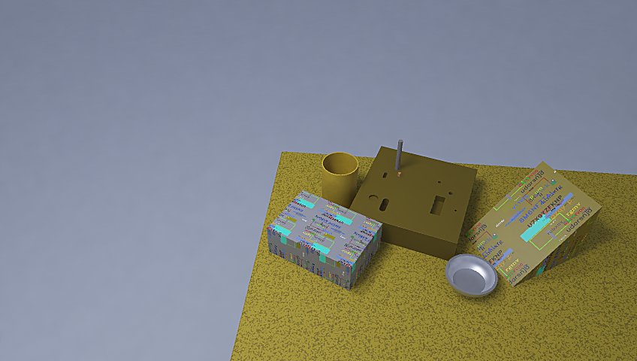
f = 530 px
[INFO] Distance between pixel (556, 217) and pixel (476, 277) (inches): 6.7 inches
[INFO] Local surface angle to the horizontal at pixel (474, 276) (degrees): 0 degrees
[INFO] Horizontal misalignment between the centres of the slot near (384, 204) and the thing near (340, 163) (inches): 4.1 inches
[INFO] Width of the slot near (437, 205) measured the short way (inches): 0.7 inches
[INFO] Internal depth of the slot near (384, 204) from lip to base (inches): 0.7 inches
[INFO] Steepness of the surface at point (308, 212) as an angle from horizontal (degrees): 0 degrees
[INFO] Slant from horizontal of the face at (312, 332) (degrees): 0 degrees
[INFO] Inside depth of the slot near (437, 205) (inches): 0.5 inches
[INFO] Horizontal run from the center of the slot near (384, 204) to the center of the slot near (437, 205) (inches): 3.9 inches
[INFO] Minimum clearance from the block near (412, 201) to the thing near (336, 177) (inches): 0.4 inches
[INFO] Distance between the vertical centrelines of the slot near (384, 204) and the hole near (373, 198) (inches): 1.0 inches
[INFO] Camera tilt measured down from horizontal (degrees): 42 degrees
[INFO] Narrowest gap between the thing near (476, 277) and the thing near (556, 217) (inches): 0.9 inches
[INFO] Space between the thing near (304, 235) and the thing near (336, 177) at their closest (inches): 1.4 inches
